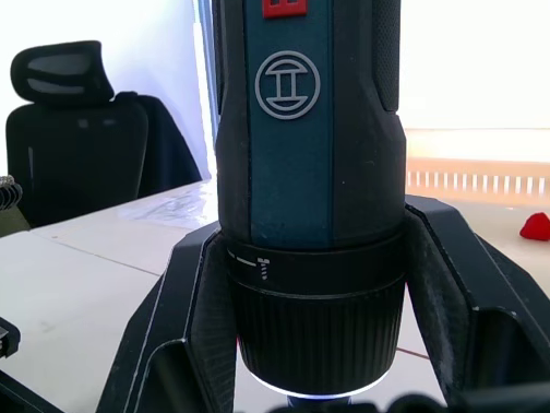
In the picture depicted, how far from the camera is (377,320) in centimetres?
8.3

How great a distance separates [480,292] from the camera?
62 mm

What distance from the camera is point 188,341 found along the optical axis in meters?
0.061

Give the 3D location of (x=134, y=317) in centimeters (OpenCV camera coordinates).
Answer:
(-2.2, 1.8, 6.7)

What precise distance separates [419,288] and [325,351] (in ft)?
0.070

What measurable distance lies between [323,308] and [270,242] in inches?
0.62

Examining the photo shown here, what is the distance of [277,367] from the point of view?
0.086m

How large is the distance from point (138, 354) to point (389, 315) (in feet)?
0.158

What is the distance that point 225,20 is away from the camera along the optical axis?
0.235 feet

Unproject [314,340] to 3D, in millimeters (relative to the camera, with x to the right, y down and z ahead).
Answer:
(7, 25, 81)

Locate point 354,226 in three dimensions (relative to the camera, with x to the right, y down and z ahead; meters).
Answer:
(0.014, 0.004, 0.075)

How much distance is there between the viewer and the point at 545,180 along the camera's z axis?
49.5 centimetres

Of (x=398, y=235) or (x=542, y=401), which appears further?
(x=398, y=235)

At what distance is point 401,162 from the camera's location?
77 millimetres

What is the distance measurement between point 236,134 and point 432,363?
5.3 cm

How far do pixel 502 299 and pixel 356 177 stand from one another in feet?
0.094

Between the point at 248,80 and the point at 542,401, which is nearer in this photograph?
the point at 542,401

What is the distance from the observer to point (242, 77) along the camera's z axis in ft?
0.237

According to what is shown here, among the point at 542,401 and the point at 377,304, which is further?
the point at 377,304

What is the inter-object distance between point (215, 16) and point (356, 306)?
5.8 cm

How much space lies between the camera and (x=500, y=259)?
0.221ft
